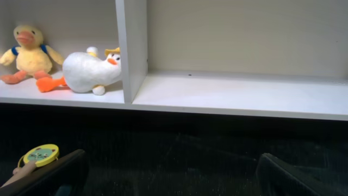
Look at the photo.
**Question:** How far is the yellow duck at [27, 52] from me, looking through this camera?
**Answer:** ~379 mm

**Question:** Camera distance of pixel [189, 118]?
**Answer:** ~429 mm

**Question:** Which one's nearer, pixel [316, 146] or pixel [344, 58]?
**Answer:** pixel [316, 146]

